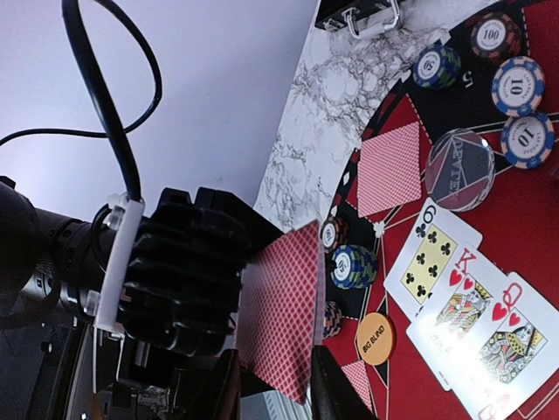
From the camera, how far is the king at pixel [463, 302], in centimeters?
16.9
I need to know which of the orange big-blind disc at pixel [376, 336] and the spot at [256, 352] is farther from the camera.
orange big-blind disc at pixel [376, 336]
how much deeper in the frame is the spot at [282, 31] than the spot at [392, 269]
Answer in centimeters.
33.2
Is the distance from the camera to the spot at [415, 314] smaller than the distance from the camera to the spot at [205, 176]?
yes
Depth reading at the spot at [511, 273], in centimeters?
13.9
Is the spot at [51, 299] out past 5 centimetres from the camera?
yes
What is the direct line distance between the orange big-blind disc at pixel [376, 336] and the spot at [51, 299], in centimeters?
24.5
